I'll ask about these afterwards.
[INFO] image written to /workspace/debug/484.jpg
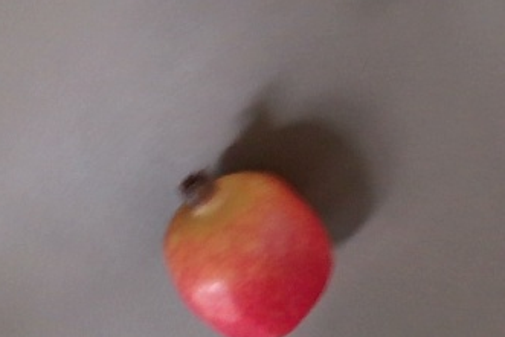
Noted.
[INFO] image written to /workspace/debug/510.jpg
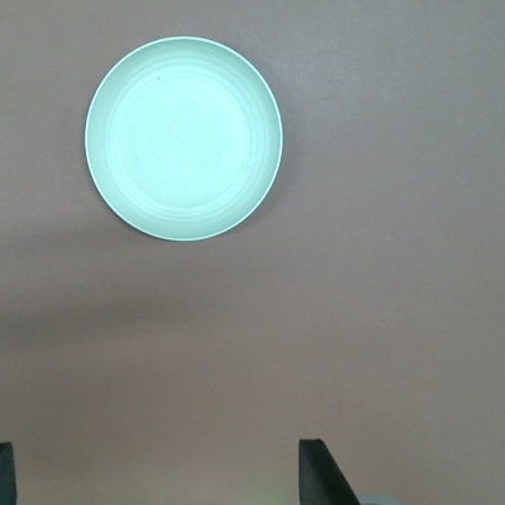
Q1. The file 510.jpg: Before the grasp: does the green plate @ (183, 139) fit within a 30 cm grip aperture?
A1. Yes

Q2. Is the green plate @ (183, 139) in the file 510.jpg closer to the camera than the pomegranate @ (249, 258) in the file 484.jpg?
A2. No

